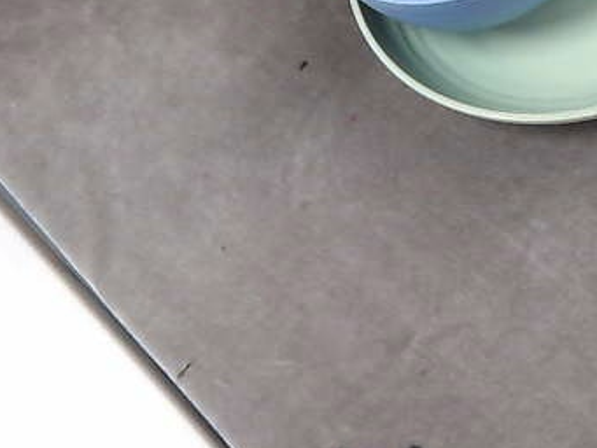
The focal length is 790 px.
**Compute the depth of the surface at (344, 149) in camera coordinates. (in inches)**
about 14.6 in

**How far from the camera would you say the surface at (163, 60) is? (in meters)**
about 0.439 m

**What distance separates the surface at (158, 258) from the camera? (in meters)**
about 0.395 m

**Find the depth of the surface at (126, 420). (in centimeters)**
about 36.7 cm

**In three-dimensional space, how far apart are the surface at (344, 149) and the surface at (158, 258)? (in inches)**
about 4.2 in

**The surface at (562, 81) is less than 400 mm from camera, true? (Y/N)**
Y

